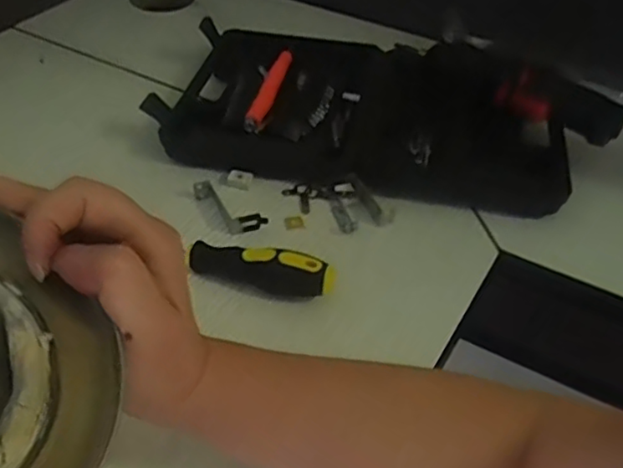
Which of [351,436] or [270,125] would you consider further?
[270,125]

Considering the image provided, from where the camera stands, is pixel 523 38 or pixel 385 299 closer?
pixel 385 299

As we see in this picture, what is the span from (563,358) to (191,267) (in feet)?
1.078

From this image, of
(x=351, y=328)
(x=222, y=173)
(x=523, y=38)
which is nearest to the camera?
(x=351, y=328)

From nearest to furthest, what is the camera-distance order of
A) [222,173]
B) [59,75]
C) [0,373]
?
[0,373], [222,173], [59,75]

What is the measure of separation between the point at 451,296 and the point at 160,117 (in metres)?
0.286

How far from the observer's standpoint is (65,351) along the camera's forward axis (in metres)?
0.232

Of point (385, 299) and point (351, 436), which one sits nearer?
point (351, 436)

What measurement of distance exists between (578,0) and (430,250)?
32.9 centimetres

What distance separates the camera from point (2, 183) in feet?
0.830

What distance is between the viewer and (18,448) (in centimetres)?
19.9

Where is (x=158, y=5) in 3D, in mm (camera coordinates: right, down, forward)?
(-189, -281, 798)

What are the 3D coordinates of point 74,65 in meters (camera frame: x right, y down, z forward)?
(-0.249, -0.176, 0.670)

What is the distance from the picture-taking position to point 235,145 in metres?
0.546

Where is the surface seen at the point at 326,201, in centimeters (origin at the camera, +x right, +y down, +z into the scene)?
(1.2, -2.6, 52.2)

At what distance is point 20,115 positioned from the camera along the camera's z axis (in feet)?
1.994

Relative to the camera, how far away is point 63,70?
0.661 metres

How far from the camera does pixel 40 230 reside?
236 mm

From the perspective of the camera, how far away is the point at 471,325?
0.587m

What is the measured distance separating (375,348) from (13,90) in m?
0.458

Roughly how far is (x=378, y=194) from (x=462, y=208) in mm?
68

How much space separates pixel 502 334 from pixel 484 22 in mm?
374

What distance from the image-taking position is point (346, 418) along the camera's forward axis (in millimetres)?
319
